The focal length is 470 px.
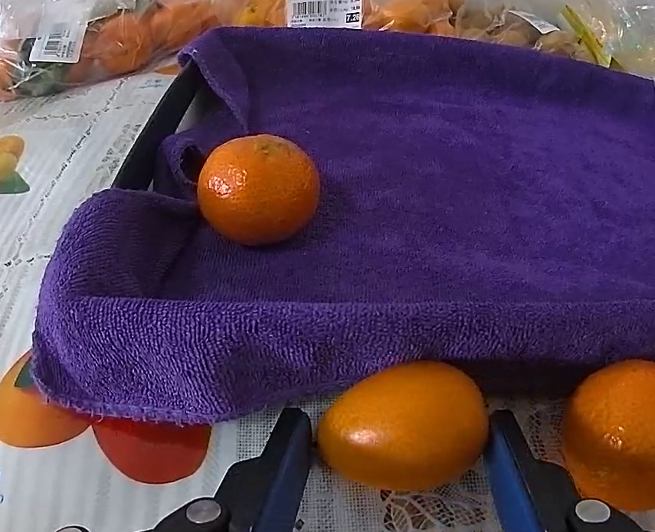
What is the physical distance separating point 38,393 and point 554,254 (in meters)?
0.192

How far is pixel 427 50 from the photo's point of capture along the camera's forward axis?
9.86 inches

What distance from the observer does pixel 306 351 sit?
0.107 metres

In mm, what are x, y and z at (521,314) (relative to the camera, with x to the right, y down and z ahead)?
(47, 12, 108)

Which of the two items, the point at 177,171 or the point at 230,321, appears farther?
the point at 177,171

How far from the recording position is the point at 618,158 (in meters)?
0.229

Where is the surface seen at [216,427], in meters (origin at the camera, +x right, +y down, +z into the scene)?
(-0.032, 0.045, 0.125)

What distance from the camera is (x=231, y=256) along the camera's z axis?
163 mm

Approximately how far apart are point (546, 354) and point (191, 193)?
0.133 m

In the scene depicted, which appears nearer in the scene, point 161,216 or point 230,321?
point 230,321

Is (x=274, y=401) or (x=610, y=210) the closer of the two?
(x=274, y=401)

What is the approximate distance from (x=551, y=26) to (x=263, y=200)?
282mm

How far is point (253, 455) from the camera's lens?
0.120 metres

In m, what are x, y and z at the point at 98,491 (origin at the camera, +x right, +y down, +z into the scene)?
(-0.066, 0.060, 0.109)

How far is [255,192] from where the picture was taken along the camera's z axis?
148mm

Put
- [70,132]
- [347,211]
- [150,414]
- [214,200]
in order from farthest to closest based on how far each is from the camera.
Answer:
[70,132]
[347,211]
[214,200]
[150,414]

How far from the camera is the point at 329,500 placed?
11.1 centimetres

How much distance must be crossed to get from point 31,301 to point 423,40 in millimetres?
238

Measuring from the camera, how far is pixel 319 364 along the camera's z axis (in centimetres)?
10.9

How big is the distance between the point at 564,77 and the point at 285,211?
0.214 metres

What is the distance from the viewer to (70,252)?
118 millimetres

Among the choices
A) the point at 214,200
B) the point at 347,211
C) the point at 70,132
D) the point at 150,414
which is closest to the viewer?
the point at 150,414

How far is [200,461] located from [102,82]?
0.269 metres
